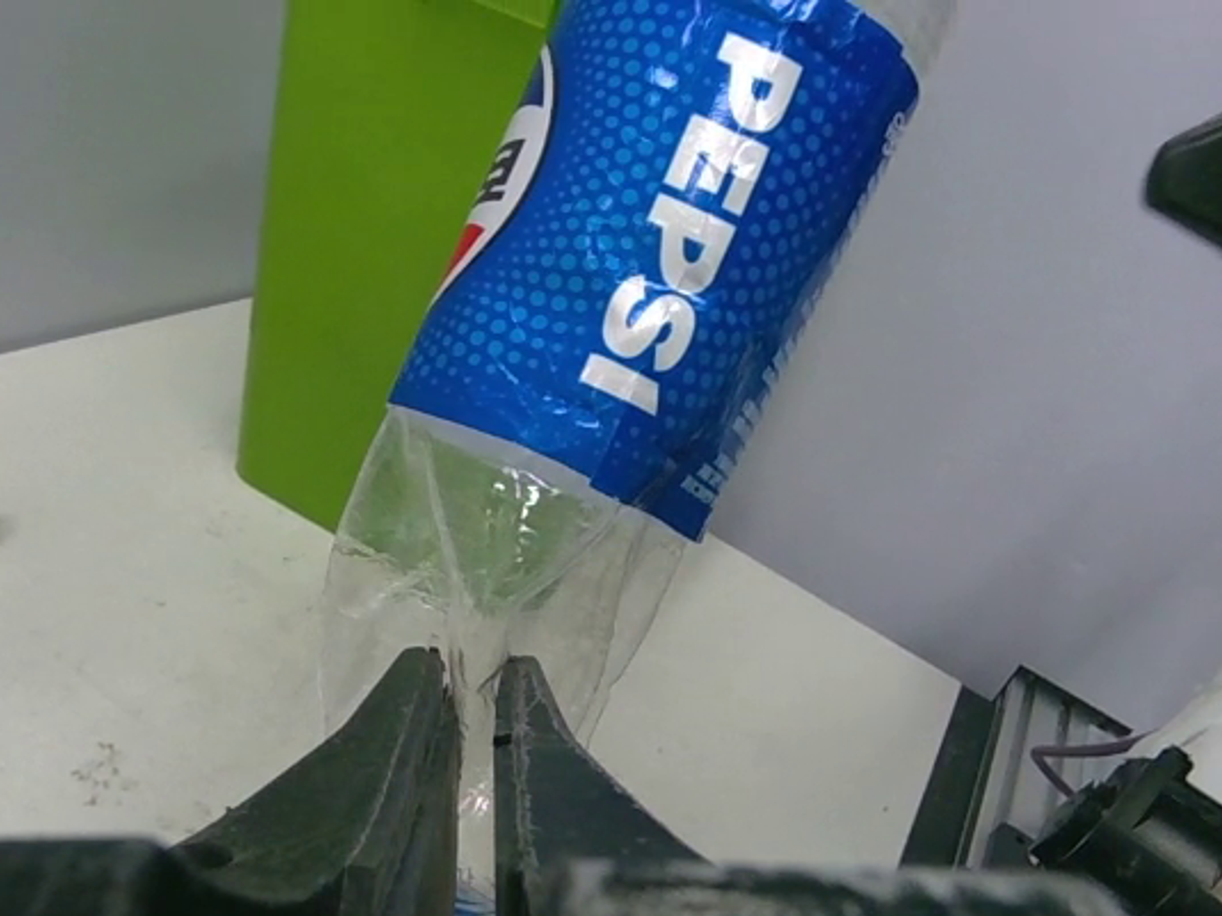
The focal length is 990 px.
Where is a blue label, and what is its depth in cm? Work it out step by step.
Location: (711, 113)
Opposite edges: (502, 148), (815, 292)
Size in pixels = sqrt((815 - 502)**2 + (292 - 148)**2) = 345 px
Real size ~ 5.1 cm
Distance = focal length * real size / size in pixels = 990 * 5.1 / 345 = 14.6 cm
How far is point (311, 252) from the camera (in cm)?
57.6
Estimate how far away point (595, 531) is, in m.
0.14
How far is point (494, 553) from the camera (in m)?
0.14
